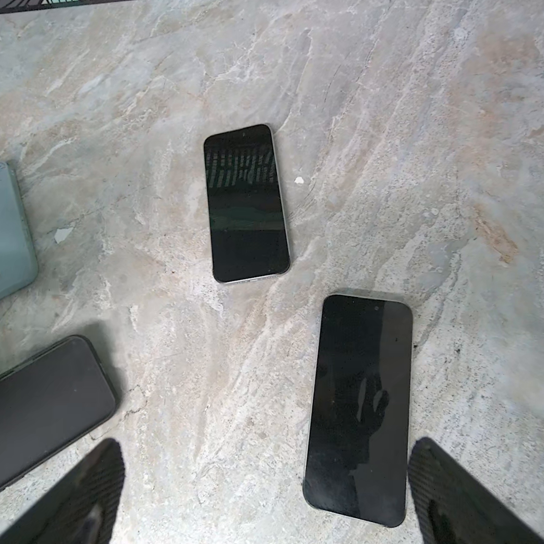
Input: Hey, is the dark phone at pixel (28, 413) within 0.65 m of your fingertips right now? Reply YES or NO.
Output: YES
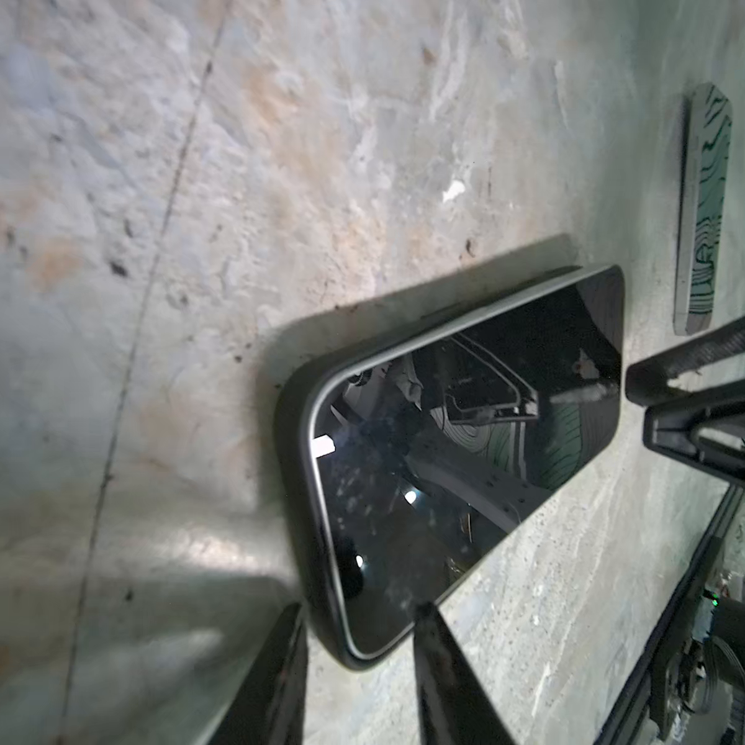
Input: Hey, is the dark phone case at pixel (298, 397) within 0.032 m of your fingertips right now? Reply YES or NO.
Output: NO
